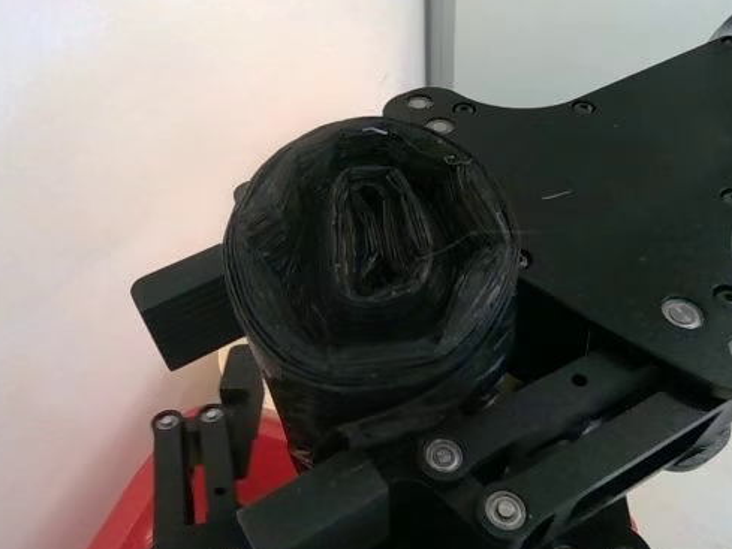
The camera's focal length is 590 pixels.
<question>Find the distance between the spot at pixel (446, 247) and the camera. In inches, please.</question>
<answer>Its depth is about 3.8 in.</answer>
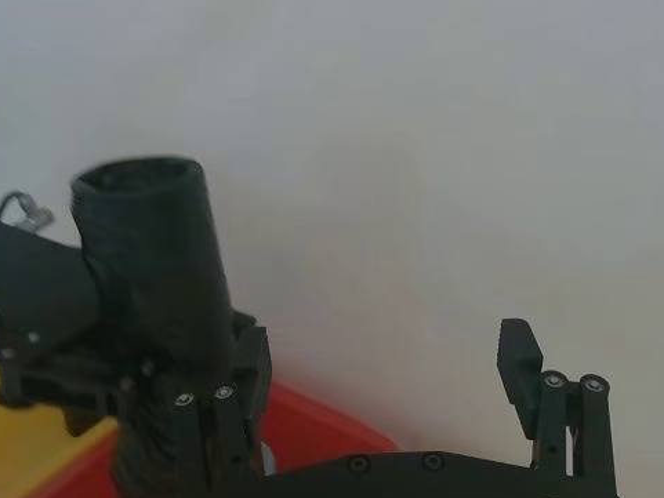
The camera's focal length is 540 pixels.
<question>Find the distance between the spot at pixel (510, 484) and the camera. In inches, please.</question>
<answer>Its depth is about 4.2 in.</answer>
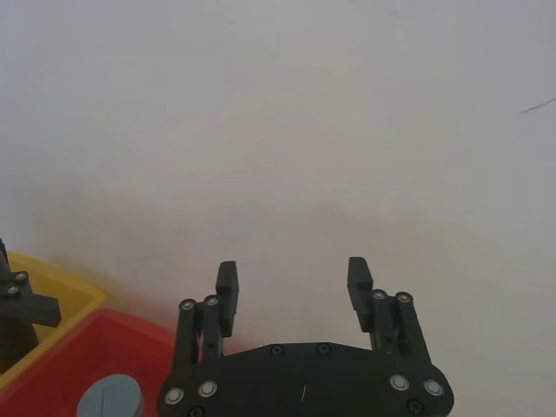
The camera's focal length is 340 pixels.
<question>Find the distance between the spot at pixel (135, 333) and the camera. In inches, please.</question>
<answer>Its depth is about 14.3 in.</answer>
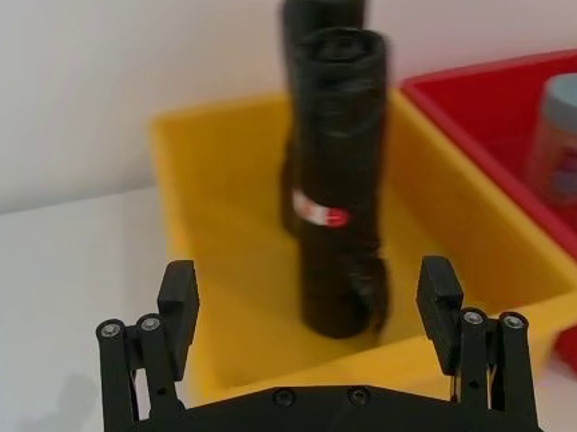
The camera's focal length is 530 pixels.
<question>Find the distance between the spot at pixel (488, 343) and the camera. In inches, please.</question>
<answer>Its depth is about 5.8 in.</answer>
